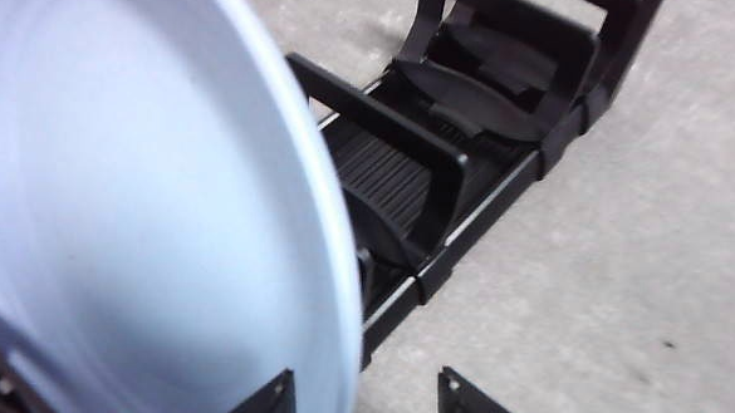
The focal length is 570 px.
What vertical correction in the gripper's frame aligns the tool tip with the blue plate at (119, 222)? In the gripper frame, the vertical correction needed to align with the blue plate at (119, 222) is 2.1 centimeters up.
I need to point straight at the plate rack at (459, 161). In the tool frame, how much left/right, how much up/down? Go 3.8 centimeters to the right and 3.3 centimeters up.
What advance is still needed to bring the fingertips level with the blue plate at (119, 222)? Around 6.8 centimeters to go.
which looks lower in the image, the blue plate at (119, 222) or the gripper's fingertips The gripper's fingertips are lower in the image.
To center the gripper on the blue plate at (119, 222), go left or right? The blue plate at (119, 222)? left.
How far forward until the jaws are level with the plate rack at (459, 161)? Roughly 12.1 centimeters ahead of the tips.
